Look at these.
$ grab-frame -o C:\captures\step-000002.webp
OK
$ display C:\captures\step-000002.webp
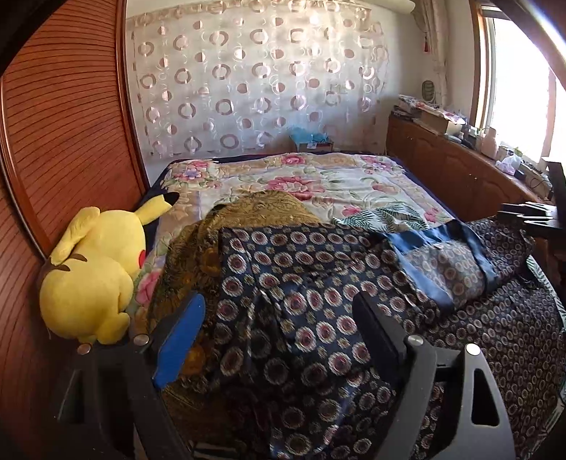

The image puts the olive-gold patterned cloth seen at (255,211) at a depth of 27 cm.
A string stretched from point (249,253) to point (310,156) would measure 122 cm.
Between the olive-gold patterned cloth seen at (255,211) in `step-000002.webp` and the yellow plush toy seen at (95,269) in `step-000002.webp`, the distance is 36 cm.
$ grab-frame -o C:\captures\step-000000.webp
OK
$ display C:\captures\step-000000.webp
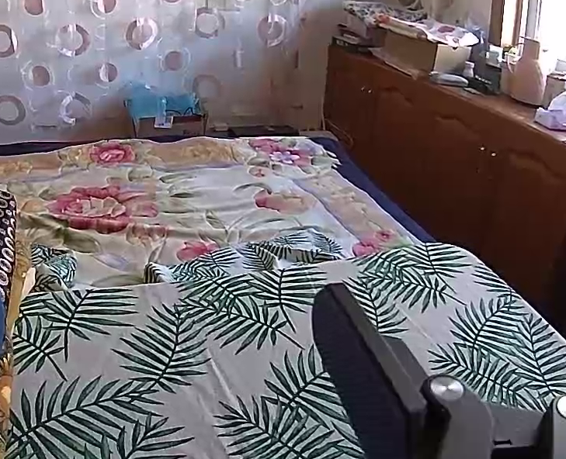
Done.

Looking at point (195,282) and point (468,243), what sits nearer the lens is point (195,282).
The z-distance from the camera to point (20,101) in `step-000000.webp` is 176 cm.
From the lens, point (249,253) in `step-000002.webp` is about 18 cm away.
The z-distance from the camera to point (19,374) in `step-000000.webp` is 32 cm.
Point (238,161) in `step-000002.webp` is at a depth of 124 cm.
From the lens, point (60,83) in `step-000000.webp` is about 181 cm away.
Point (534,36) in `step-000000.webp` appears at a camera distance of 173 cm.
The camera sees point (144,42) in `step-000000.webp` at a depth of 190 cm.
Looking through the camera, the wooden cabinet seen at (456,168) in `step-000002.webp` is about 119 cm away.
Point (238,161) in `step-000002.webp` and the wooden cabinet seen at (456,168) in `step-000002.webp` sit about 150 cm from each other.
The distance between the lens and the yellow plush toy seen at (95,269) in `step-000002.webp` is 33 cm.
